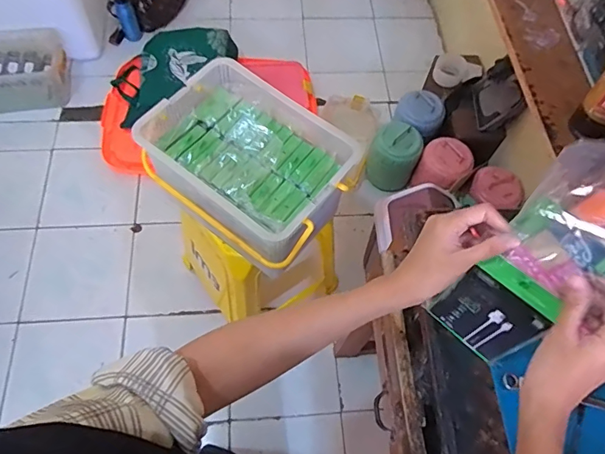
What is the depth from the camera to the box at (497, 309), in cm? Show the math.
Edge pixels: (452, 285), (524, 345)
Real size across the view ≈ 9.7 cm
Apparent size = √((524 − 452)² + (345 − 285)²) = 94 px
Focal length ≈ 460 px
Depth = focal length × real size ÷ apparent size = 460 × 9.7 ÷ 94 = 47.5 cm
